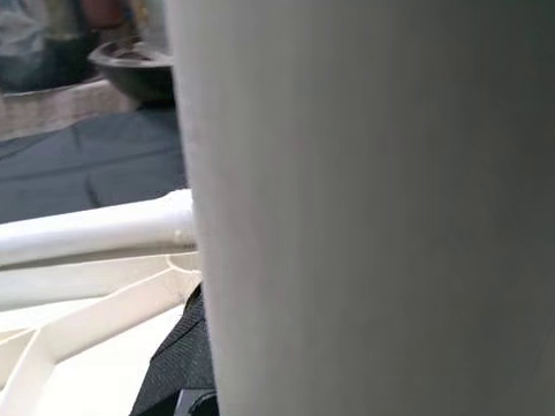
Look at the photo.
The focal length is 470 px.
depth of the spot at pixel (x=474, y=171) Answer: ~3.9 centimeters
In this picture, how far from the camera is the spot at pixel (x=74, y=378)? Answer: ~26.0 centimeters
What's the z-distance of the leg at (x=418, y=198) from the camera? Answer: ~4.1 centimeters
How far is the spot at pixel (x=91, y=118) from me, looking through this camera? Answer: ~60.9 centimeters
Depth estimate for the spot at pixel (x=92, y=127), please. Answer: ~58.6 centimeters
